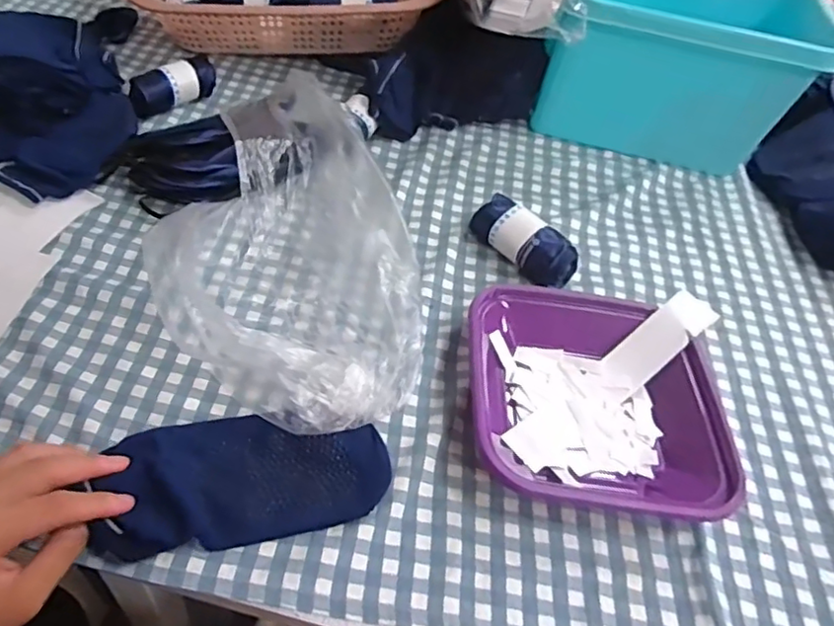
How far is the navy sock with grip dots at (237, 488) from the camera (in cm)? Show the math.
Edge pixels: (87, 490), (387, 450)
True span ≈ 20.2 cm
Span in the image = √((387 - 87)² + (490 - 450)²) = 303 px
Focal length ≈ 610 px
Distance from the camera = focal length · true span / span in the image = 610 · 20.2 / 303 = 40.7 cm
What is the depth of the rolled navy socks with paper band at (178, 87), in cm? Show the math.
Edge pixels: (130, 101), (215, 70)
True span ≈ 9.8 cm
Span in the image = √((215 - 130)² + (101 - 70)²) = 90 px
Distance from the camera = focal length · true span / span in the image = 610 · 9.8 / 90 = 66.4 cm
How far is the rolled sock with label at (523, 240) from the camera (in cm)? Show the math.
Edge pixels: (482, 206), (571, 279)
True span ≈ 10.5 cm
Span in the image = √((571 - 482)² + (279 - 206)²) = 115 px
Distance from the camera = focal length · true span / span in the image = 610 · 10.5 / 115 = 55.7 cm
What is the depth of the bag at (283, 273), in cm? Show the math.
Edge pixels: (292, 69), (292, 433)
True span ≈ 31.5 cm
Span in the image = 433 - 69 = 364 px
Distance from the camera = focal length · true span / span in the image = 610 · 31.5 / 364 = 52.8 cm
